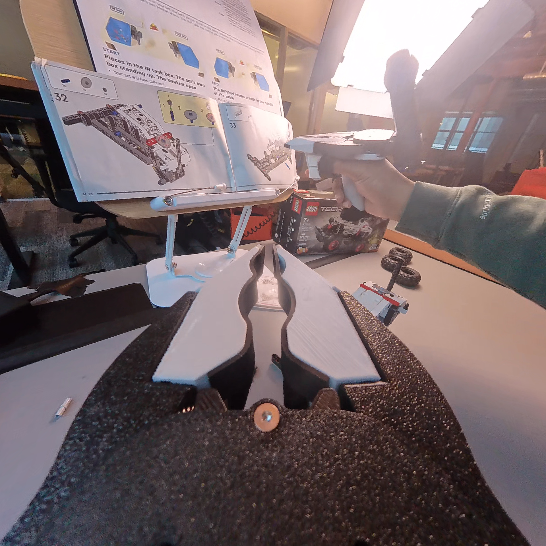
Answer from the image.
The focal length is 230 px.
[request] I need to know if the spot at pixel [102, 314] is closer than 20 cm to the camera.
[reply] nope
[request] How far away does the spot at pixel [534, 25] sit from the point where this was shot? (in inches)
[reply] about 129.5 in
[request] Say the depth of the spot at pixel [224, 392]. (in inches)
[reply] about 2.8 in
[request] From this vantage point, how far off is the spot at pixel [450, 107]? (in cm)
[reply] about 399.3 cm
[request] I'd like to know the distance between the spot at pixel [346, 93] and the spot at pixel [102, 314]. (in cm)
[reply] about 71.0 cm
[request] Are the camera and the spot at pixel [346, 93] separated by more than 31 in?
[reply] nope
